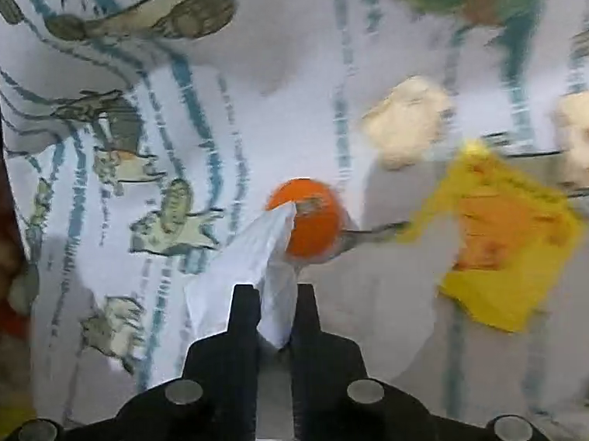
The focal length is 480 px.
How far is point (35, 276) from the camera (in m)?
0.206
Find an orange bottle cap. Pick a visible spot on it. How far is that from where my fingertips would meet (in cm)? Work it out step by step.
Where the fingertips would meet: pixel (275, 305), depth ≈ 12.9 cm
Orange bottle cap: pixel (312, 219), depth ≈ 16.5 cm
Forward = object depth - fingertip depth = 16.5 - 12.9 = 3.6 cm
Right of the fingertips ≈ 1.3 cm
Down from the fingertips ≈ -2.1 cm
Distance = √(forward² + right² + down²) = √(3.6² + 1.3² + (-2.1)²) = 4.4 cm
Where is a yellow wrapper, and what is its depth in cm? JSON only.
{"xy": [510, 250], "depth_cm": 14.1}
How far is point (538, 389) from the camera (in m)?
0.122
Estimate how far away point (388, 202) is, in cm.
16.7
